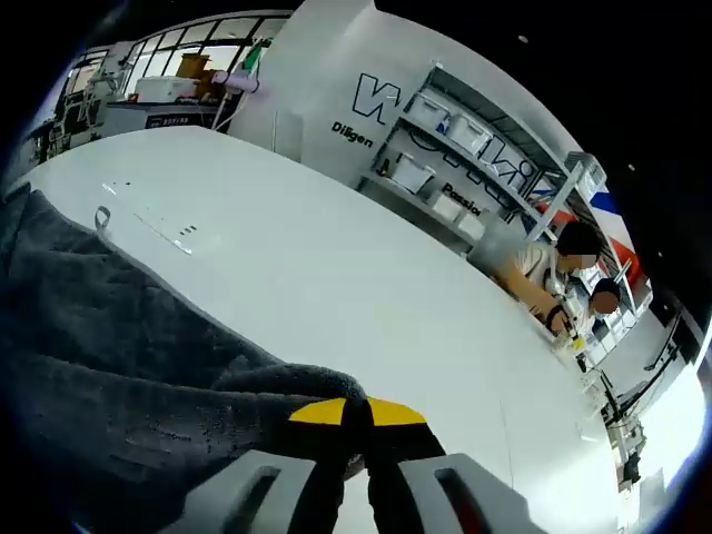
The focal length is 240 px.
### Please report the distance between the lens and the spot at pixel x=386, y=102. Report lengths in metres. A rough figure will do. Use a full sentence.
The depth of the spot at pixel x=386, y=102 is 1.86 metres.

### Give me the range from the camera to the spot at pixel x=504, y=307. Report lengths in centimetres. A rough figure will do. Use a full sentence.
The spot at pixel x=504, y=307 lies at roughly 60 centimetres from the camera.

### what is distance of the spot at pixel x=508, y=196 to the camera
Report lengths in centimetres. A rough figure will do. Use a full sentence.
Seen from the camera, the spot at pixel x=508, y=196 lies at a depth of 195 centimetres.

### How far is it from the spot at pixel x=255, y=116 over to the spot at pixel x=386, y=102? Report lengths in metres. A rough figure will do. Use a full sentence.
The spot at pixel x=255, y=116 and the spot at pixel x=386, y=102 are 1.50 metres apart.

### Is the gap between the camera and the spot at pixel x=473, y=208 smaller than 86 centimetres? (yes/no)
no

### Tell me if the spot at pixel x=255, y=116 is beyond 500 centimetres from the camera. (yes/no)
no

